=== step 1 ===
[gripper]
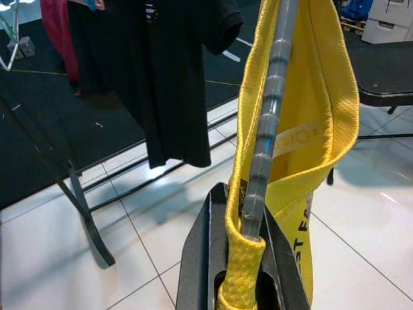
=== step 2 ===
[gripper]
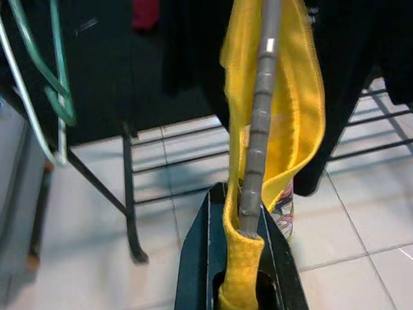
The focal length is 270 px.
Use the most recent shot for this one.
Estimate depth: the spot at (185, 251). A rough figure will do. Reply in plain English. 7 cm, roughly.
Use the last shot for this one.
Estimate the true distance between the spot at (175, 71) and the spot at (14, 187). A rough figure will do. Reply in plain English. About 57 cm.
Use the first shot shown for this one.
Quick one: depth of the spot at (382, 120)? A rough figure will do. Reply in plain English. The depth is 128 cm.
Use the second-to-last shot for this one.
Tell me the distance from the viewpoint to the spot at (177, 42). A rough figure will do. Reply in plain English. Around 66 cm.
